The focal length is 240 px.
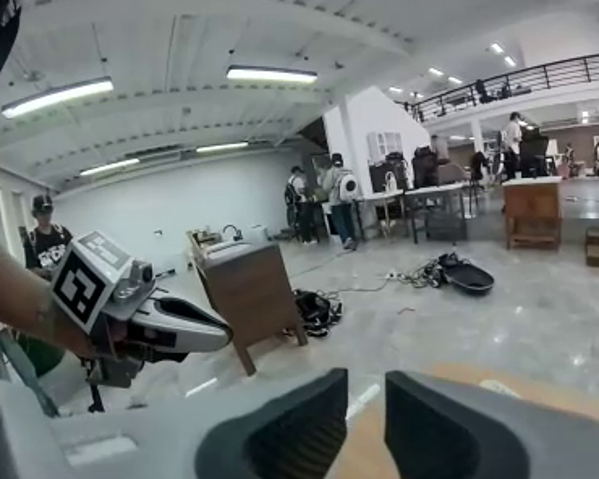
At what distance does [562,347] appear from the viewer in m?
0.754

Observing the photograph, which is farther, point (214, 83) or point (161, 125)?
point (161, 125)

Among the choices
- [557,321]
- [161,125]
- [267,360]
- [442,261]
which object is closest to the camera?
[557,321]

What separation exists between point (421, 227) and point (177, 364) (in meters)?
3.621

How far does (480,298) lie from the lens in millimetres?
1510

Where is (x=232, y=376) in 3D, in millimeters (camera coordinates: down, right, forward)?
(927, -496, 1586)

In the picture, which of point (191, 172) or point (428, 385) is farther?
point (191, 172)

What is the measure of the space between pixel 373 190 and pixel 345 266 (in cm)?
179.8

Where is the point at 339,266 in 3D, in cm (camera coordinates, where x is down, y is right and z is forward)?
(36.4, 53.1, 329.4)

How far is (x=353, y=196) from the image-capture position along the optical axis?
158.43 inches

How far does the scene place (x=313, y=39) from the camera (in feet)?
8.370

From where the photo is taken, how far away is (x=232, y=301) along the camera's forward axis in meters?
1.473

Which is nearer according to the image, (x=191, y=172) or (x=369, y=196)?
(x=369, y=196)

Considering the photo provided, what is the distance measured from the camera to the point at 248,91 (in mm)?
3561

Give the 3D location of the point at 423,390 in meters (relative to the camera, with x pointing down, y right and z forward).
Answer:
(0.057, 0.043, 0.074)

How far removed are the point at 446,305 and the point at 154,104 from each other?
13.746 ft

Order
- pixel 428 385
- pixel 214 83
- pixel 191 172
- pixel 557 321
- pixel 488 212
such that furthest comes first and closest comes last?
pixel 191 172 → pixel 214 83 → pixel 488 212 → pixel 557 321 → pixel 428 385

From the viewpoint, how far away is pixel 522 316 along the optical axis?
44.35 inches

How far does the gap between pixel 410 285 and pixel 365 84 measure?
3.197 m

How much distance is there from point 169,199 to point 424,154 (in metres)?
5.170

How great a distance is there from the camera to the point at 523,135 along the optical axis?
2.367 m

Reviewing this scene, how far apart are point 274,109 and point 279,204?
2.265 metres

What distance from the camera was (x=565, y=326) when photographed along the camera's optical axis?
86.0 centimetres
